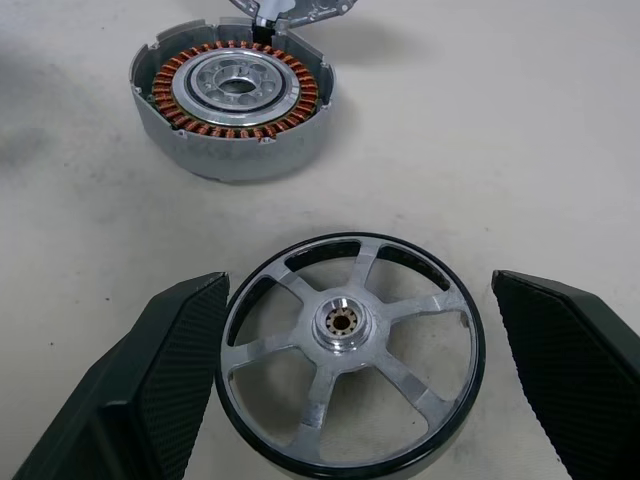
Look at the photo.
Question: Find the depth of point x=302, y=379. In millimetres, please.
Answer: I'd say 132 mm.

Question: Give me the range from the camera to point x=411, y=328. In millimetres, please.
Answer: 144 mm from the camera.

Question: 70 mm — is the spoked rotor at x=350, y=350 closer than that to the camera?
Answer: Nope

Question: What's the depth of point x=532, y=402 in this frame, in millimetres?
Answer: I'd say 85 mm.

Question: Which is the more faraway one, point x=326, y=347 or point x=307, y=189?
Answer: Point x=307, y=189, it's more distant.

